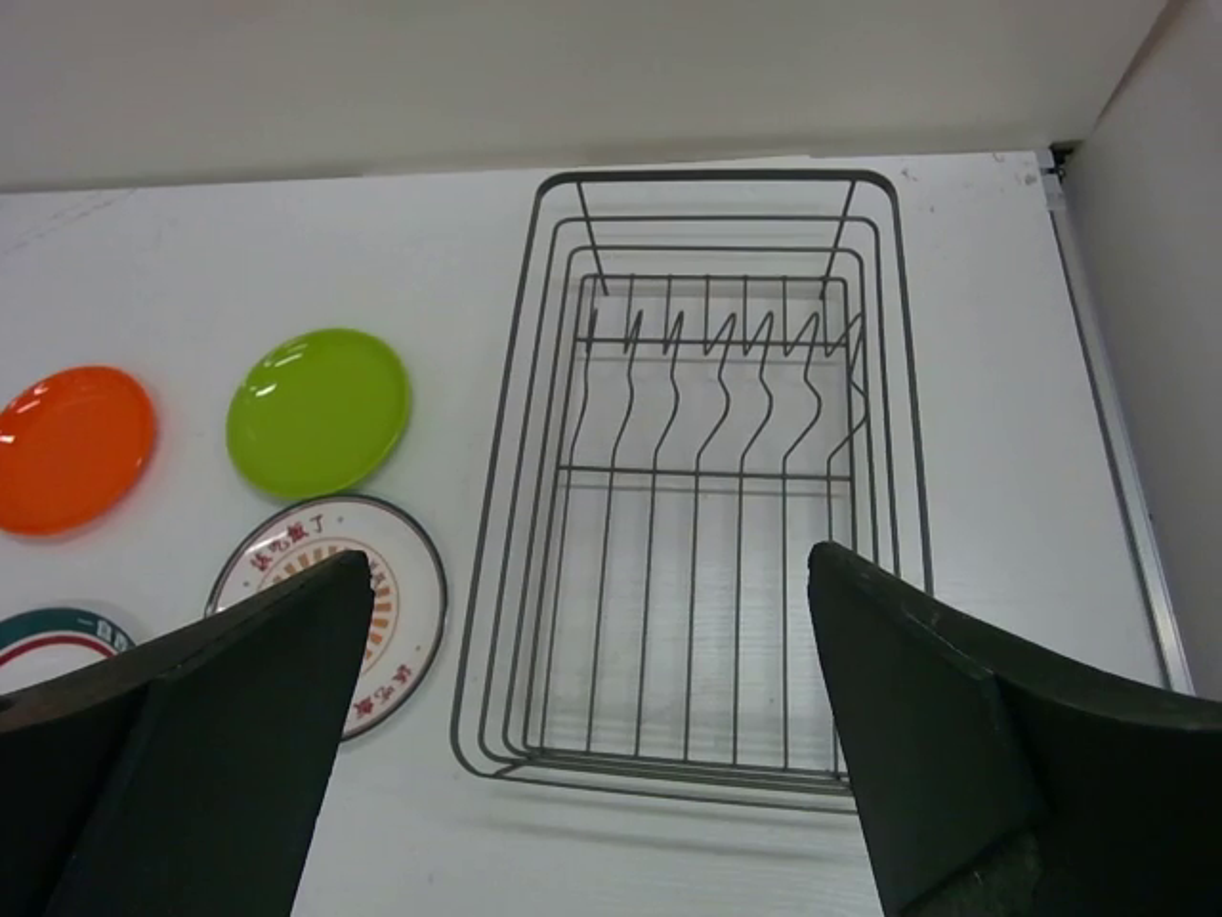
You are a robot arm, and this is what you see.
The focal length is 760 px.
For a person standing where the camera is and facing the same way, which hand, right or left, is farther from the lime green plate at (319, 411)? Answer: Right
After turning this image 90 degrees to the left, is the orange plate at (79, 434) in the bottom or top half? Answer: Bottom
